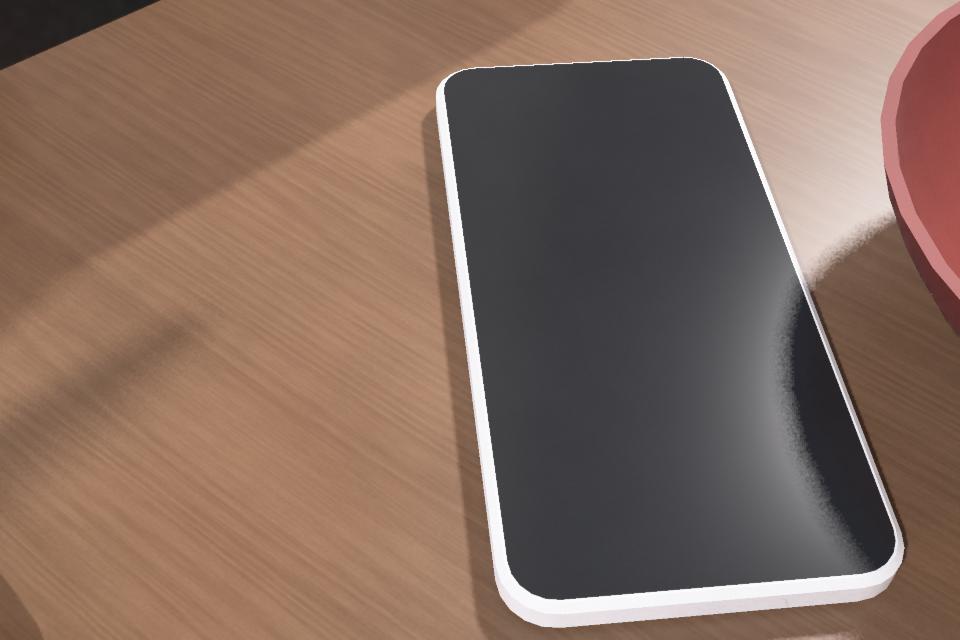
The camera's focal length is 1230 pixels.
### how far the phone at column 647, row 354 from the spot at column 476, row 337
A rough figure will do. Spell it out.
Four centimetres.

### What's the distance to the phone at column 647, row 354 from the camera position? A rough figure will do. Spell it out.
Twenty-six centimetres.

### Distance from camera: which is greater, the spot at column 476, row 337 or the spot at column 801, row 582?
The spot at column 476, row 337.

### does the spot at column 404, row 279 sit closer to the lens than the spot at column 20, row 485 does
True or false?
False.

